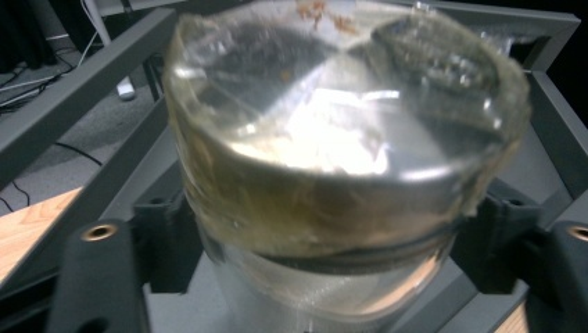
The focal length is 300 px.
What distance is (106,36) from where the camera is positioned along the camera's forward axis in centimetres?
170.0

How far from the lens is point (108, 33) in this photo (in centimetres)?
180.0

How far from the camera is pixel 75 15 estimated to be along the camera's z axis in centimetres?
171.4

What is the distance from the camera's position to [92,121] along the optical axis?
1.461m

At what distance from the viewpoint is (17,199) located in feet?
3.748

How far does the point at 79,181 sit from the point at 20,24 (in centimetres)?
112.1

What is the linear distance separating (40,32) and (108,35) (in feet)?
1.132

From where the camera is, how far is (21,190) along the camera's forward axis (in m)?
1.169

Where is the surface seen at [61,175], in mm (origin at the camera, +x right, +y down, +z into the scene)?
(-953, 40, 1228)

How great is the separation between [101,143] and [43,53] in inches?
35.16

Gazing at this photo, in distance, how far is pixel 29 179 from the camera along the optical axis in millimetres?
1208

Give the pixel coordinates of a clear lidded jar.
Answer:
(333,167)

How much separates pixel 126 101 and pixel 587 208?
5.862ft

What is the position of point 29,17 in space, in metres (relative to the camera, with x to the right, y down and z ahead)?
(-1.444, -0.817, 1.642)

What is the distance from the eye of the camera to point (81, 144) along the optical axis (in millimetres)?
1345
